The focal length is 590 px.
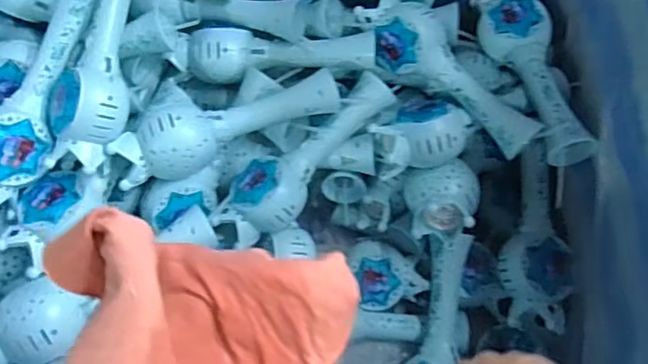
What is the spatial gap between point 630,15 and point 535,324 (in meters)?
0.343

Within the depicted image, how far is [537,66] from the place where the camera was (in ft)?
2.133

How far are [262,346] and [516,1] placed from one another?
0.533 meters

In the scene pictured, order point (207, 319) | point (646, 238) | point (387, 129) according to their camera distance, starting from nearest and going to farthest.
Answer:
1. point (207, 319)
2. point (646, 238)
3. point (387, 129)

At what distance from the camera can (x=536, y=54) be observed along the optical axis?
662 mm

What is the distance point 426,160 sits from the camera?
60.9 centimetres

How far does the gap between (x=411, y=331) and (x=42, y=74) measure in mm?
474

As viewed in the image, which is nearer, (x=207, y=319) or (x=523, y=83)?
(x=207, y=319)

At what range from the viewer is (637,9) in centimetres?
52.6

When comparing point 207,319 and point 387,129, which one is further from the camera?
point 387,129

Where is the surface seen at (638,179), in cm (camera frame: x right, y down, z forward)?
(27.6, -0.5, 52.9)

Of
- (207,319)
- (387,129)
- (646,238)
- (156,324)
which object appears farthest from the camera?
(387,129)

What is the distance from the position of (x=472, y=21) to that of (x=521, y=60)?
9.1cm

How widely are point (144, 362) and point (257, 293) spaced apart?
65mm

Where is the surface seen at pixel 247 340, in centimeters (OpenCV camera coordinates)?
(-3.6, 7.3, 29.0)

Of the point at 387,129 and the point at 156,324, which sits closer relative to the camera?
the point at 156,324

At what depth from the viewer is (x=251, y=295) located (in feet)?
0.940

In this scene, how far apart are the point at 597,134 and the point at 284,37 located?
0.334m

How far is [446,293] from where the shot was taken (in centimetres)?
67.0

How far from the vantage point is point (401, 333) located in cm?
69.1

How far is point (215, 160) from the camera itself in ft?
2.095

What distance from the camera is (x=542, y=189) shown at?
67.2 centimetres

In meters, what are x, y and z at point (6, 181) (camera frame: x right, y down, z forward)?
(-0.294, -0.002, 0.550)
